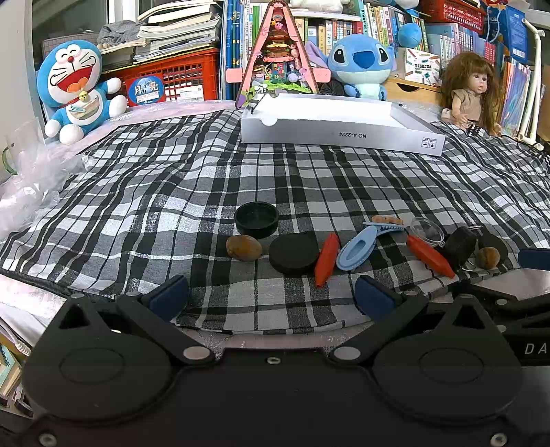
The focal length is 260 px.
(1) depth of the point at (171,192)
No need to be exact.
Solution: roughly 9in
(2) depth of the point at (466,146)
No need to be exact.
Solution: roughly 14in
(3) depth of the point at (327,111)
No need to be exact.
Solution: roughly 18in
(4) depth of the point at (210,305)
No need to be exact.
Solution: roughly 6in
(5) depth of the point at (341,379)
No need to be exact.
Solution: roughly 2in
(6) depth of the point at (113,207)
No need to be exact.
Solution: roughly 8in
